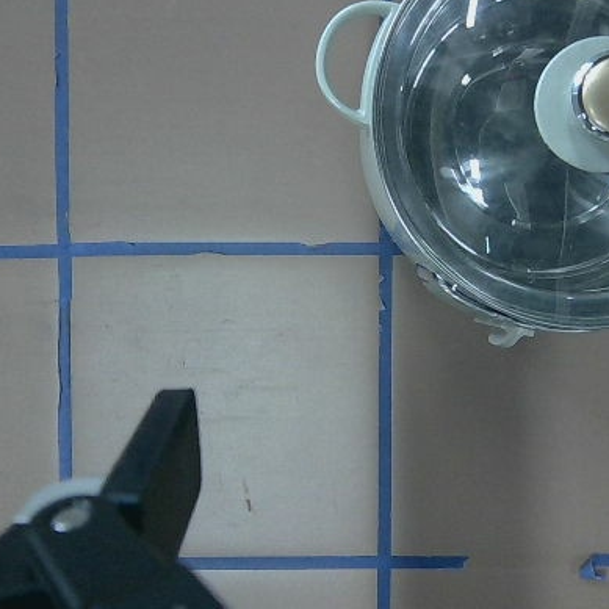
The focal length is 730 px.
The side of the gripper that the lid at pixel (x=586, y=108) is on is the right.
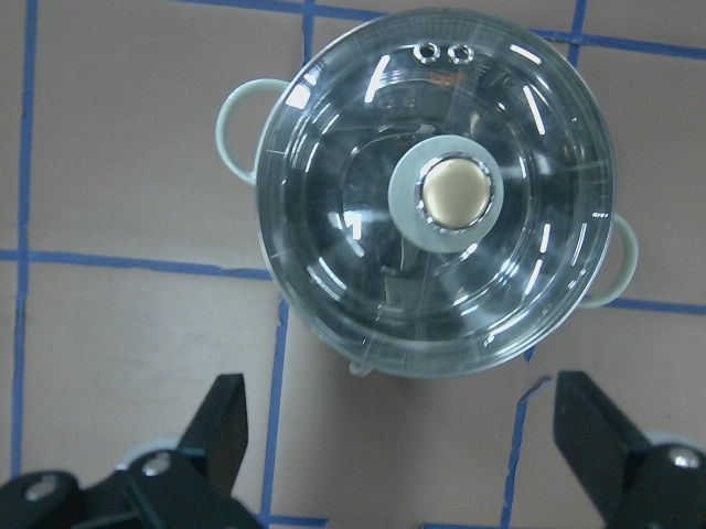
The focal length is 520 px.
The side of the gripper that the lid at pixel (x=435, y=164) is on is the right.
